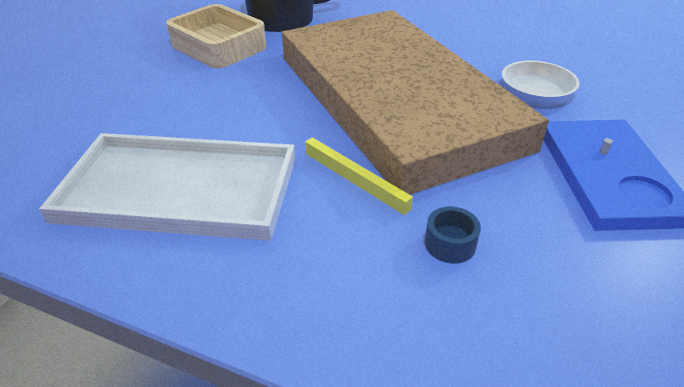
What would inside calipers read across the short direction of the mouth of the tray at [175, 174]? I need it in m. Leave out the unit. 0.085
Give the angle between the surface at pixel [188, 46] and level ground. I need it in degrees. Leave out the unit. 90
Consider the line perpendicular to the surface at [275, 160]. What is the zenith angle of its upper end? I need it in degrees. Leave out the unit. 2
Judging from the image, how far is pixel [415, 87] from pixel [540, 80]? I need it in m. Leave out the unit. 0.152
